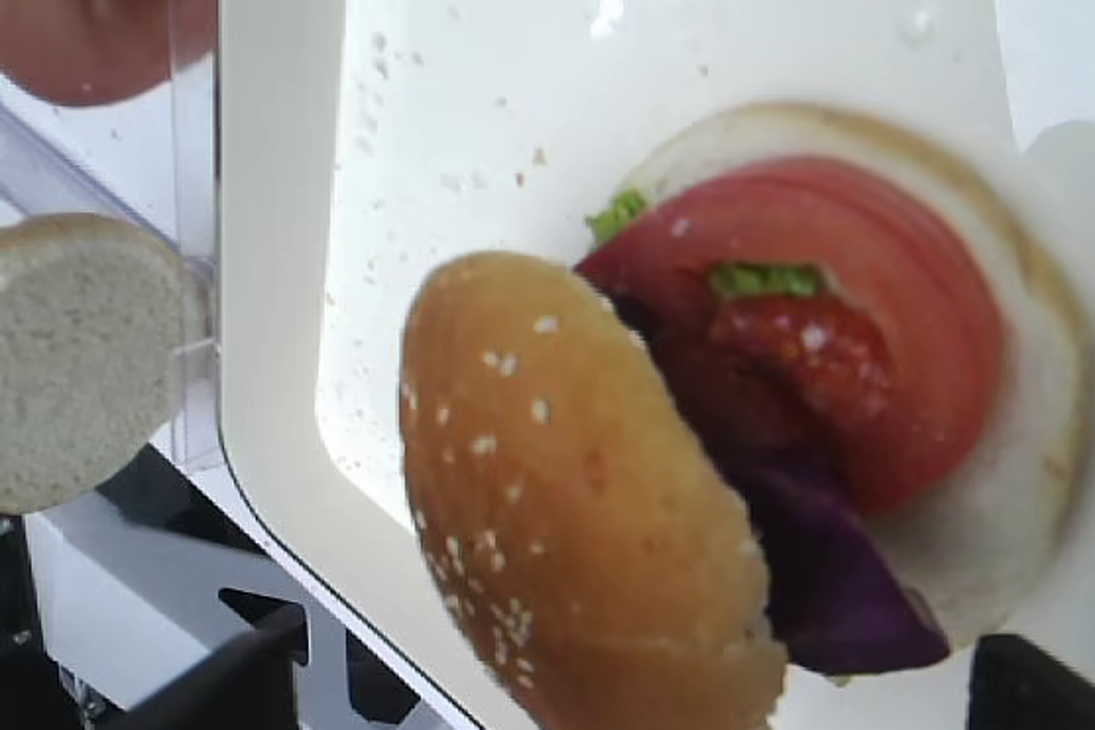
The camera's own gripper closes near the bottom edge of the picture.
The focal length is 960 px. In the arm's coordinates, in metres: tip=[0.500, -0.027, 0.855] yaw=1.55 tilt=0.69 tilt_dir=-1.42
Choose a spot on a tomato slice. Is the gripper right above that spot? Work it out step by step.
Tomato slice: at (889, 359)
Going straight down, the gripper lands at: (647, 696)
Offset right in the image ≈ 0.005 m
Offset up in the image ≈ 0.033 m
Image right, in the arm's axes = (cos(yaw), sin(yaw)) = (cos(1.55), sin(1.55)) = (0.021, 1.000)
Image up, in the arm's axes = (-sin(yaw), cos(yaw)) = (-1.000, 0.021)
Move = offset right × image right + offset up × image up = 0.005 × (0.021, 1.000) + 0.033 × (-1.000, 0.021) = (-0.033, 0.006) m
Target = tip + move = (0.500, -0.027) + (-0.033, 0.006) = (0.467, -0.021) m
Distance to move = √((-0.033)² + 0.006²) = 0.034 m
Lined up (within 0.02 m)? 0.034 ≥ 0.02, so no
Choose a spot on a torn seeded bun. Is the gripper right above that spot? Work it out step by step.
Torn seeded bun: at (592, 551)
Going straight down, the gripper lands at: (647, 696)
Offset right in the image ≈ -0.009 m
Offset up in the image ≈ 0.019 m
Image right, in the arm's axes = (cos(yaw), sin(yaw)) = (cos(1.55), sin(1.55)) = (0.021, 1.000)
Image up, in the arm's axes = (-sin(yaw), cos(yaw)) = (-1.000, 0.021)
Move = offset right × image right + offset up × image up = -0.009 × (0.021, 1.000) + 0.019 × (-1.000, 0.021) = (-0.019, -0.009) m
Target = tip + move = (0.500, -0.027) + (-0.019, -0.009) = (0.481, -0.036) m
Distance to move = √((-0.019)² + (-0.009)²) = 0.021 m
Lined up (within 0.02 m)? 0.021 ≥ 0.02, so no
